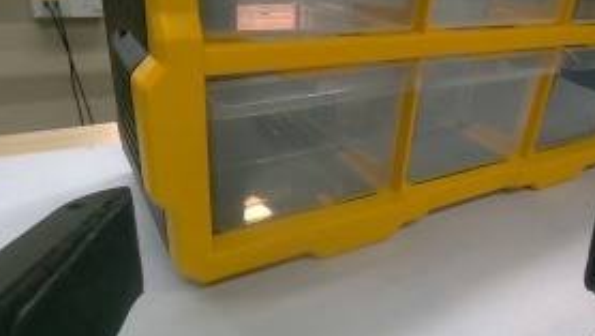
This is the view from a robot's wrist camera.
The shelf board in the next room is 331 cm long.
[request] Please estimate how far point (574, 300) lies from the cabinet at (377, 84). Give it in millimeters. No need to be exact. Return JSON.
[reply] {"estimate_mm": 155}
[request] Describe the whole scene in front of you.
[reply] A yellow-framed storage organizer with clear plastic drawers stands on a pale, smooth surface. Dark gripper fingers show at the left and right edges of the view. Behind the organizer there is a plain wall with some dark cables hanging at the upper left.
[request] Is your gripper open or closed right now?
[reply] My gripper is open, with its fingers wide apart.
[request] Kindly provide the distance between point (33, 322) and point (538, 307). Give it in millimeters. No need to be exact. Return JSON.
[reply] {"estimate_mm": 238}
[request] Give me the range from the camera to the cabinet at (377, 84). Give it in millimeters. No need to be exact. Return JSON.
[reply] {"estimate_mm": 231}
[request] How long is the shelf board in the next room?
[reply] The shelf board in the next room is 331 cm long.
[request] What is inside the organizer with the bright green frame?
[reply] The frame is yellow, not green, and its drawers look mostly empty.
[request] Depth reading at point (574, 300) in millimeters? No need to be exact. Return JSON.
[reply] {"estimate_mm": 238}
